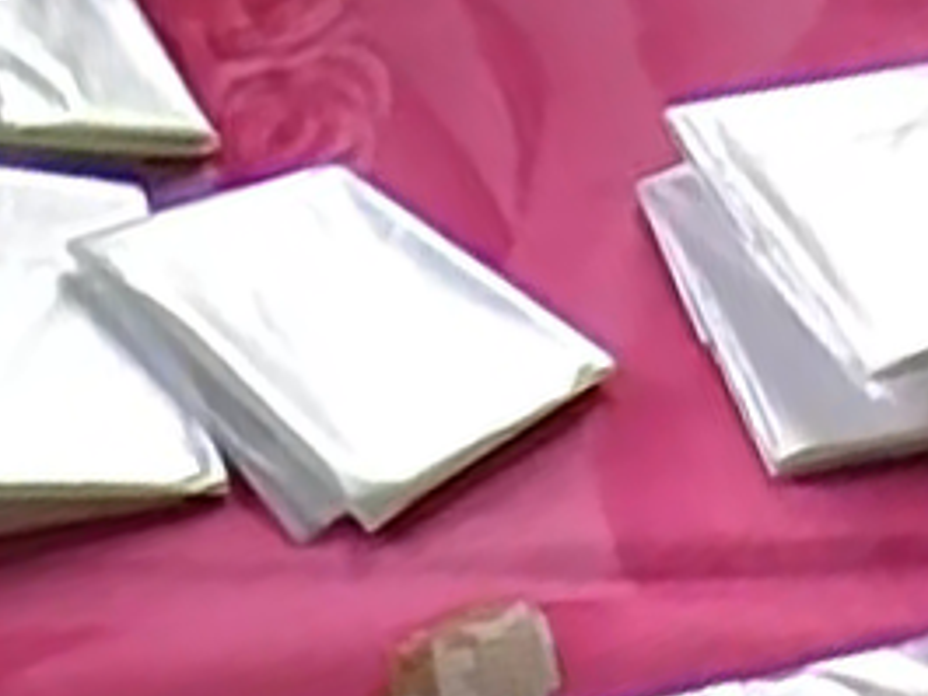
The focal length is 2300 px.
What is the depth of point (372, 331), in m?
0.437
